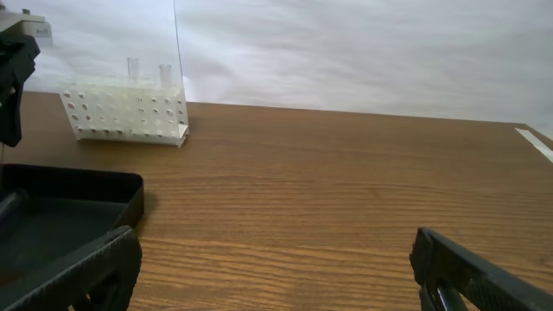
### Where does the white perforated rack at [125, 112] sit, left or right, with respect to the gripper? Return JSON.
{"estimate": "left"}

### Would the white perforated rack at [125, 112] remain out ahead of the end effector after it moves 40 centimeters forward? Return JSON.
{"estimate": false}

